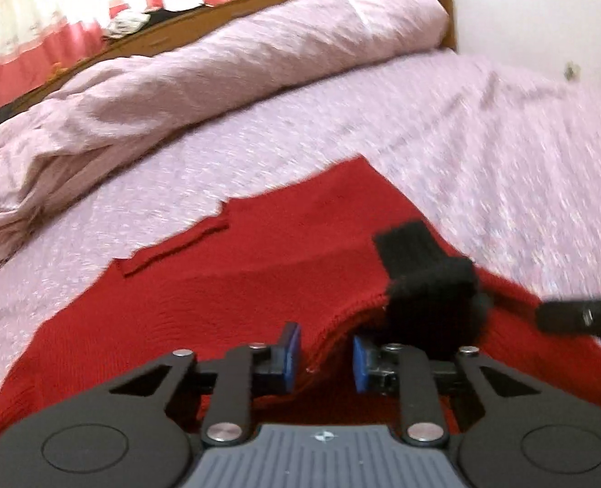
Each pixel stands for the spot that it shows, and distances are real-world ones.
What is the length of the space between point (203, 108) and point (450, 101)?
0.438 meters

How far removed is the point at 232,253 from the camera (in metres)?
0.298

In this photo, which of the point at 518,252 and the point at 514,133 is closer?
the point at 518,252

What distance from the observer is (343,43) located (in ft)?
2.072

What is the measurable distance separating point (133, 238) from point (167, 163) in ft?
0.628

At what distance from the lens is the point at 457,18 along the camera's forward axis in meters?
1.588

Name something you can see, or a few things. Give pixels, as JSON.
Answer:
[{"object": "red knitted sweater", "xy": [244, 293]}]

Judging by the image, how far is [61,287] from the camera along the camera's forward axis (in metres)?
0.352

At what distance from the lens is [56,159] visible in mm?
488

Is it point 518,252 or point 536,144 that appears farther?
point 536,144

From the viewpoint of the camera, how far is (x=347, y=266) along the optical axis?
8.50 inches

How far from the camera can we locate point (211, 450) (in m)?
0.054

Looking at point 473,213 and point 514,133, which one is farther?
point 514,133

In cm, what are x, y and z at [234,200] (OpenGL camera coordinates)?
(-7.1, 4.7, -35.7)

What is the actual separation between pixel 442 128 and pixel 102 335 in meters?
0.441

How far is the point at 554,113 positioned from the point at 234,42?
58.2cm

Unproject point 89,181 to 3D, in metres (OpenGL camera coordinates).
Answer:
(-0.395, 0.118, -0.542)

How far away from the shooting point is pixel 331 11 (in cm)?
67.1
